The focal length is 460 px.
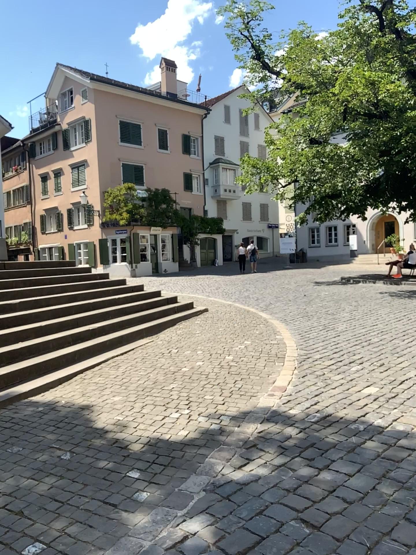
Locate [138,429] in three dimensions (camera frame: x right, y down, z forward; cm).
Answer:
(-59, 128, 387)

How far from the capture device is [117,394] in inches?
184

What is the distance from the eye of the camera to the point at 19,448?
3.51 metres

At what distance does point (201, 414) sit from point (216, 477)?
44.8 inches

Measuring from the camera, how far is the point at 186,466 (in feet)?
10.6

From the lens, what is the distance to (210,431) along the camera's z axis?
12.5 ft

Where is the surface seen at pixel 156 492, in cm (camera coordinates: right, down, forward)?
(-33, 135, 289)

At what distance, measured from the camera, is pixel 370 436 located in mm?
3551

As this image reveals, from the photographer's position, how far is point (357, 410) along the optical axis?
415 cm

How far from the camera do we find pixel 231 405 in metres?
4.38

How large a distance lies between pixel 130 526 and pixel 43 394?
247 cm

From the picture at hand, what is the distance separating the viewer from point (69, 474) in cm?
312

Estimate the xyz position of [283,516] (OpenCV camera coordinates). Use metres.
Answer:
(0.42, 1.33, 2.58)

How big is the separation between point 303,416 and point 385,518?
154 centimetres

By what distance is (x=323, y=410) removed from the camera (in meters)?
4.18
